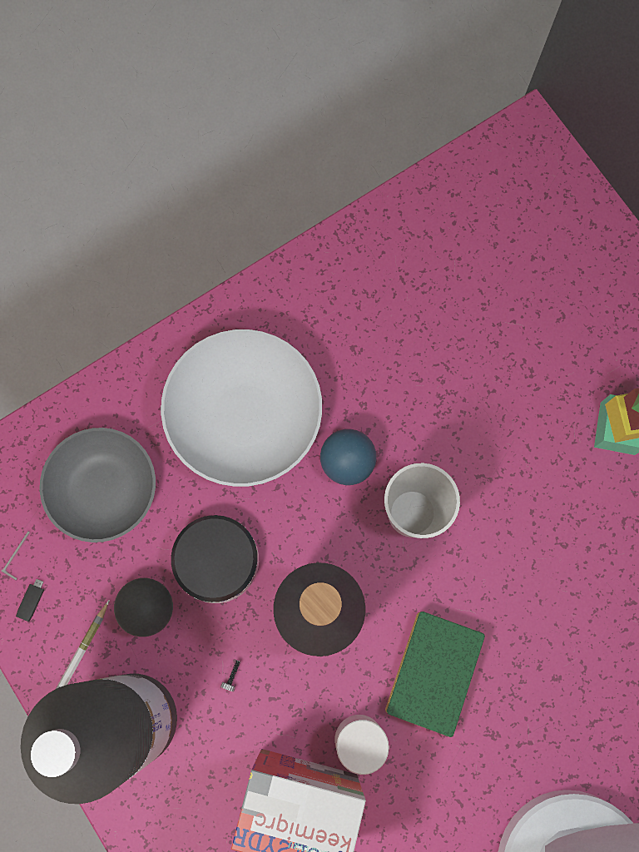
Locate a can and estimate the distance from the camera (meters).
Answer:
[215, 559], 0.994 meters

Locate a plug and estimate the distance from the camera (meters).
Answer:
(30, 601), 1.013 meters

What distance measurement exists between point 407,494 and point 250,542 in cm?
16.9

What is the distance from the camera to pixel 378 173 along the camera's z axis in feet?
6.226

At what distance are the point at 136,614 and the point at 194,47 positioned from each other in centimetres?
133.9

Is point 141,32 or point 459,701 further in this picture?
point 141,32

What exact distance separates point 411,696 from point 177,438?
0.341 meters

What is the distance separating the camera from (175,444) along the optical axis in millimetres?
1009

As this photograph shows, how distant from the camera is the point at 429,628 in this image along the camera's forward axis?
0.990 meters

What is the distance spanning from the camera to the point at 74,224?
1873mm

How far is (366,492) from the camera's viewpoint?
104.5cm

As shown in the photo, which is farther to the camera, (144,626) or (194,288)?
(194,288)

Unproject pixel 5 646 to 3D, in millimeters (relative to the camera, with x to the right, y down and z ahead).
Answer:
(-311, 219, 1010)

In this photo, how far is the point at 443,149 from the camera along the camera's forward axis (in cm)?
112.4

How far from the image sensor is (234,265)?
185.8 centimetres

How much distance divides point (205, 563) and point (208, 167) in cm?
109.8

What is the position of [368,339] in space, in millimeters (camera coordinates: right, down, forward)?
(52, -92, 1078)

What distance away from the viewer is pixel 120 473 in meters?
1.043
